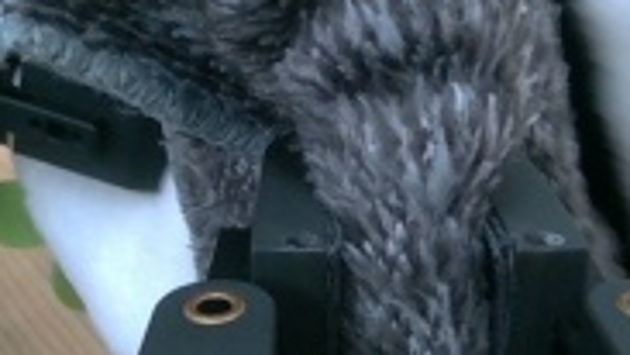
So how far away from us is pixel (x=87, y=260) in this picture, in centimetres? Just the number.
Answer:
17.9
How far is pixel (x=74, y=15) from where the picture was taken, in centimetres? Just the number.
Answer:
9.0
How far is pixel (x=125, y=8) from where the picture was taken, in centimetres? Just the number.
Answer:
8.9
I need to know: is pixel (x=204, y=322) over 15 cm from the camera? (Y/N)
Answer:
N.
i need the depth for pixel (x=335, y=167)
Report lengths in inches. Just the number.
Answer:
3.2
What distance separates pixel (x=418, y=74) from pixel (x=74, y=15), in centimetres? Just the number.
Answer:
4.2
